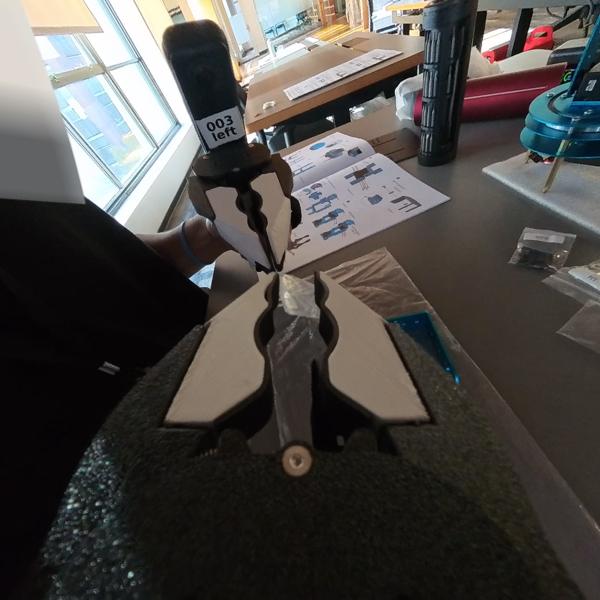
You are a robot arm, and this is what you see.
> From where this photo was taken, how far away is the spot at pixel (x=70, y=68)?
224.2 centimeters.
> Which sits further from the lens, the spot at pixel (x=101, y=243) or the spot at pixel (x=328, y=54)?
The spot at pixel (x=328, y=54).
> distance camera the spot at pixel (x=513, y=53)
168.8 centimeters.
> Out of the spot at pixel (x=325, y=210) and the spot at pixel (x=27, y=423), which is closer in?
The spot at pixel (x=27, y=423).
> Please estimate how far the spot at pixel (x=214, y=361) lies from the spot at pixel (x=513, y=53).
274.2 centimeters.
